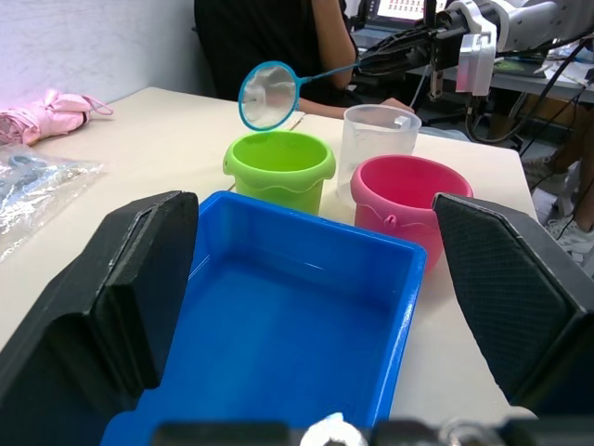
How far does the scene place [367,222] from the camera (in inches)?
13.74

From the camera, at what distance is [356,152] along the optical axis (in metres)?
0.44

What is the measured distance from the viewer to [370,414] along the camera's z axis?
0.19m

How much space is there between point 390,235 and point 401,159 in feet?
0.33

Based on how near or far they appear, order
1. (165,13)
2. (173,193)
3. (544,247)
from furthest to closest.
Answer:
(165,13) > (173,193) > (544,247)

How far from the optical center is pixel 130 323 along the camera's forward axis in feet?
0.20

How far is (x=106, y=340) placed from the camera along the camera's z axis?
5.8cm

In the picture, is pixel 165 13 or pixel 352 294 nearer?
pixel 352 294

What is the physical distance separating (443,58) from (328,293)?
0.843ft

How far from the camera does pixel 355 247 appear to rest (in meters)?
0.31

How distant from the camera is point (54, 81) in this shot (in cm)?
62.1

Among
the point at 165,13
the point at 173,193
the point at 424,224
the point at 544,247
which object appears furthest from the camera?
the point at 165,13

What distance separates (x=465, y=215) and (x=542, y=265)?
0.02 m

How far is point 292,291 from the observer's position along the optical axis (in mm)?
342

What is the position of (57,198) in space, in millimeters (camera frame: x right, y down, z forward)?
(-309, -29, 471)

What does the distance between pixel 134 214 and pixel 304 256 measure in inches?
10.47

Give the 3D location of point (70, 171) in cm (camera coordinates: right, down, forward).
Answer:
(-30.0, -6.6, 48.5)

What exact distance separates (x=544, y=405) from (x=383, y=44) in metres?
0.40

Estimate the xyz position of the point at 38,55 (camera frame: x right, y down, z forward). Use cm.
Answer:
(-42.0, -27.2, 59.3)

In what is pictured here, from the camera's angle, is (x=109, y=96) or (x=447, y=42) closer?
(x=447, y=42)

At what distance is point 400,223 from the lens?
321mm

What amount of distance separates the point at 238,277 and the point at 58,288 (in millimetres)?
290

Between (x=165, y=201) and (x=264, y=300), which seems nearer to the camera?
(x=165, y=201)
